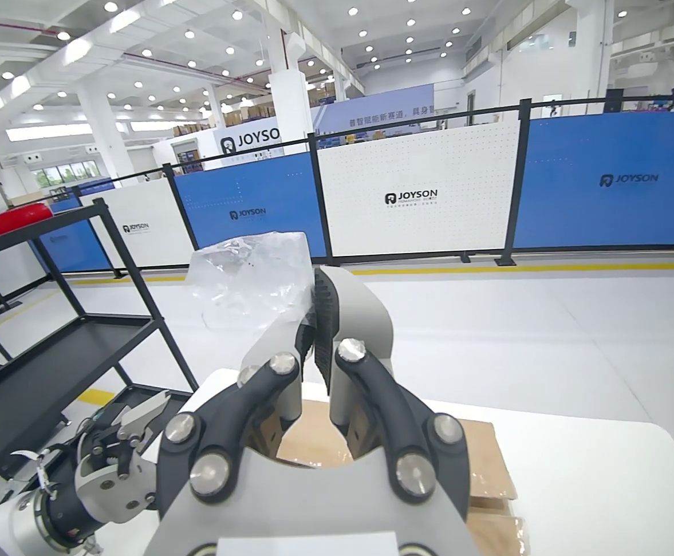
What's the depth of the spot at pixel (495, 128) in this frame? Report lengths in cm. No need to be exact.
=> The spot at pixel (495, 128) sits about 189 cm away.
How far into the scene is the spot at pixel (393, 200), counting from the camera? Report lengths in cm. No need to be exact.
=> About 219 cm.
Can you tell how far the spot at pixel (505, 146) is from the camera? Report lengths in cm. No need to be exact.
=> About 193 cm.
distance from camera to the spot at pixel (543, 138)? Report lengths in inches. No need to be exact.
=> 73 in or so.
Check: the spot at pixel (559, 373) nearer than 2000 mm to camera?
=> Yes.
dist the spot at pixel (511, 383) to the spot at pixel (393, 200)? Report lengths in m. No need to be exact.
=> ~1.46 m
